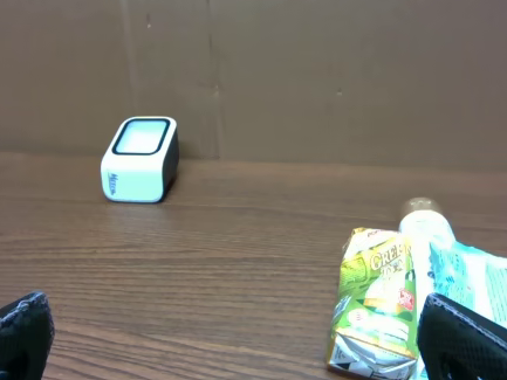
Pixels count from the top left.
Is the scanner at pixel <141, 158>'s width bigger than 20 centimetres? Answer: No.
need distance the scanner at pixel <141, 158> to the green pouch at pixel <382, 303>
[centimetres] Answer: 35.5 centimetres.
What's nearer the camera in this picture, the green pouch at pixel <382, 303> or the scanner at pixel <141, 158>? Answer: The green pouch.
